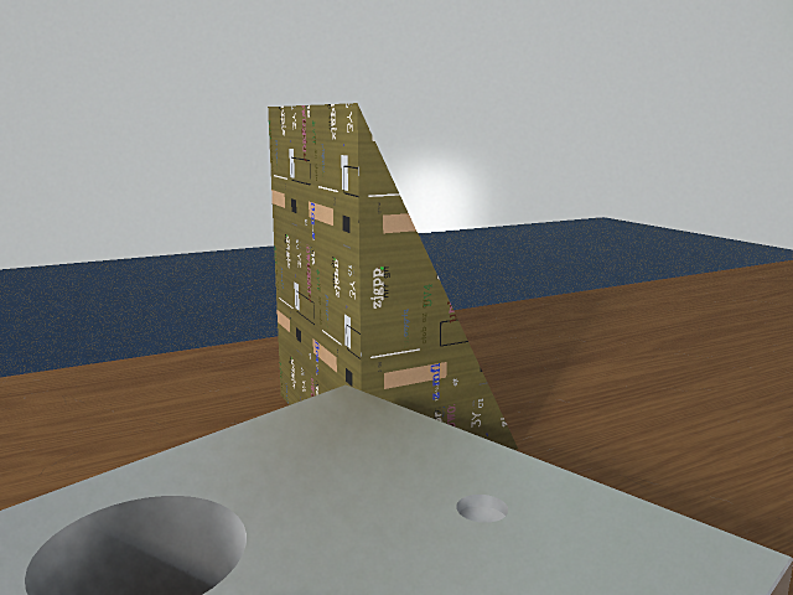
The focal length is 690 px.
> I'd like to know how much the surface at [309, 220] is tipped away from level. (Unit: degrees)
~90 deg
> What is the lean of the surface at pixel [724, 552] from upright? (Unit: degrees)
~90 deg
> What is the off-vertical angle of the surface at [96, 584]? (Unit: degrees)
~0 deg
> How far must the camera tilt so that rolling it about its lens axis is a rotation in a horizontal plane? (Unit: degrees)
~75 deg
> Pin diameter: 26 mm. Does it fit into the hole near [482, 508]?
no
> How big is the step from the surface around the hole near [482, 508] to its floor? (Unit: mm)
~3 mm
